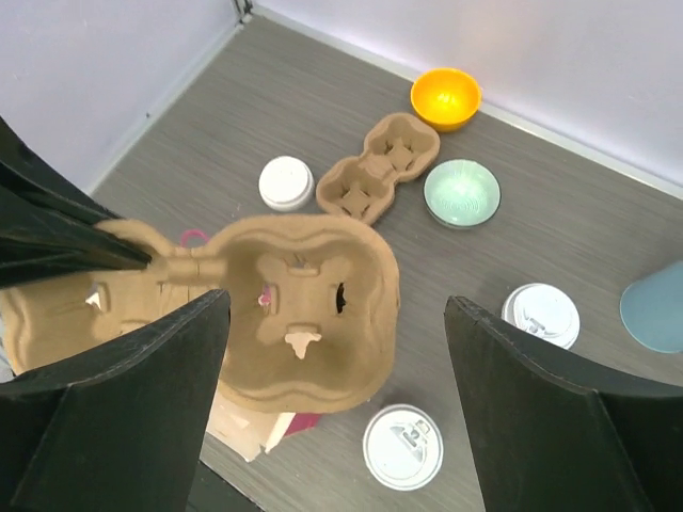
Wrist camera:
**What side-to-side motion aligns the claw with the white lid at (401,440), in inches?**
2.7 right

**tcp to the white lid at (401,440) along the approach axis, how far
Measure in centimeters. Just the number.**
5.7

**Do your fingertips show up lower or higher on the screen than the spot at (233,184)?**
lower

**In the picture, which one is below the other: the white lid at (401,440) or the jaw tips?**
the white lid at (401,440)

